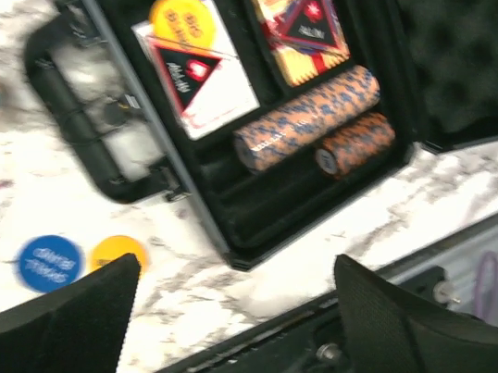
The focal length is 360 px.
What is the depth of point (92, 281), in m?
0.112
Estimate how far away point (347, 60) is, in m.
0.331
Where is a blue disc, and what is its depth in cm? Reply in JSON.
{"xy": [50, 260], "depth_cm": 29.2}
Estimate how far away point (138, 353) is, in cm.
33.9
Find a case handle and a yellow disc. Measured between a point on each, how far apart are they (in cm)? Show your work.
Case handle: pixel (79, 132), depth ≈ 26.6 cm
Yellow disc: pixel (181, 21), depth ≈ 27.0 cm
Offset in the image plane ≈ 11.3 cm
Depth offset = 27.0 - 26.6 = 0.4 cm
Total distance = sqrt(offset in the image plane^2 + depth offset^2) = sqrt(11.3^2 + 0.4^2) = 11.3 cm
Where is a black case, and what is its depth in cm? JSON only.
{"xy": [455, 58], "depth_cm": 31.4}
